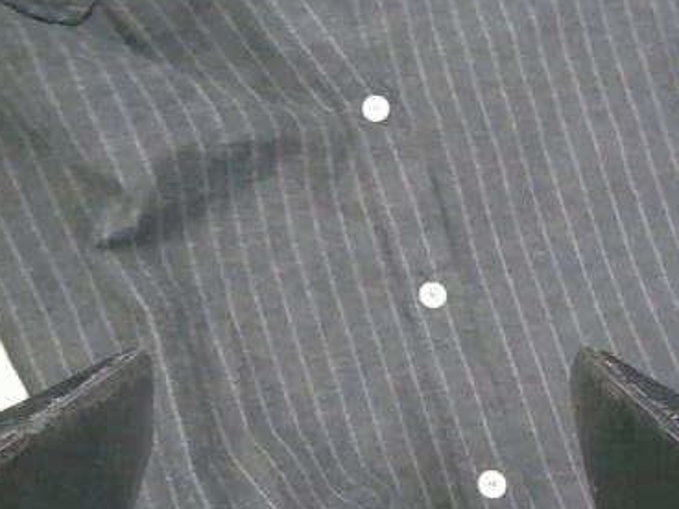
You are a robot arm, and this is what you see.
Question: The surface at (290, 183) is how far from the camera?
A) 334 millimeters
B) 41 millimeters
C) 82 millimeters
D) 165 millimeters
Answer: A) 334 millimeters

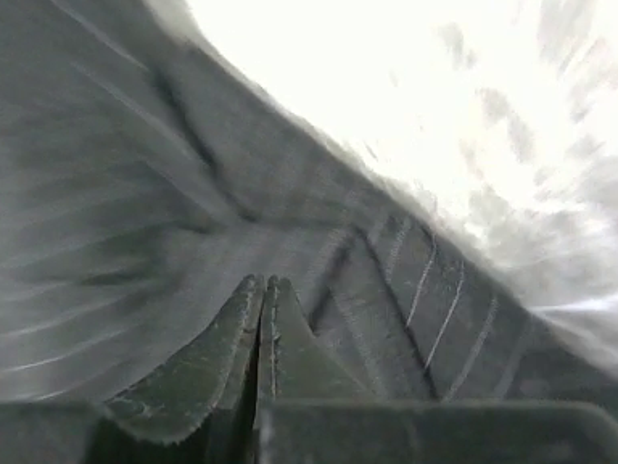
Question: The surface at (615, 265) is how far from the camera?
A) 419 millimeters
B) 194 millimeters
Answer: B) 194 millimeters

